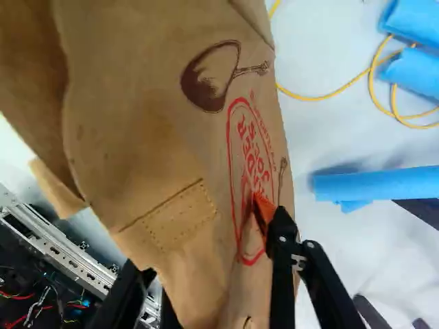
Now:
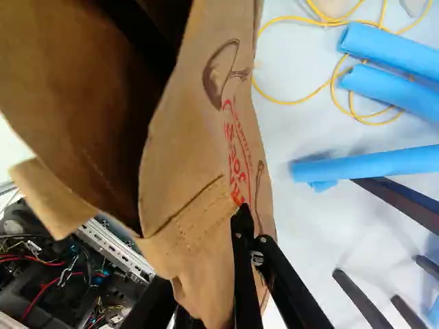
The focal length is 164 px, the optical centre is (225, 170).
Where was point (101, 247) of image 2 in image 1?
[77, 276]
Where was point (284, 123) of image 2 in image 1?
[305, 125]
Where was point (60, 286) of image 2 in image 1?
[26, 326]
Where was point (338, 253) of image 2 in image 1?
[361, 279]
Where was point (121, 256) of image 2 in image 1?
[102, 285]
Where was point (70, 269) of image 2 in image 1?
[40, 303]
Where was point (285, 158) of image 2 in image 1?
[305, 168]
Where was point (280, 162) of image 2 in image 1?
[300, 173]
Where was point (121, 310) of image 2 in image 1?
out of view
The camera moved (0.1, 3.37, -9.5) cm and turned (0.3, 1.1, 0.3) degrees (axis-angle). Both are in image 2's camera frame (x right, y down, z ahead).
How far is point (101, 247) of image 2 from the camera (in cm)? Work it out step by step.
Match in image 1: (77, 276)
Lens distortion: too large to triangulate
Estimated depth ≈ 45.4 cm
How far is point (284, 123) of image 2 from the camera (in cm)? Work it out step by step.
Match in image 1: (305, 125)
Lens distortion: small
With the camera's turn undone = (305, 125) rotated by (-0.3, -1.1, -0.3) degrees = (301, 126)
Shift in x = 301 - 284 = 17 px
Pixels from centre = 301 - 225 = 76 px
Depth = (focal length × move right - pixels from centre × move ahead) / shift = (164 × 0.1 - 76 × (-9.5)) / 17 = (16.4 - (-722)) / 17 = 738.4 / 17 = 43.4 cm
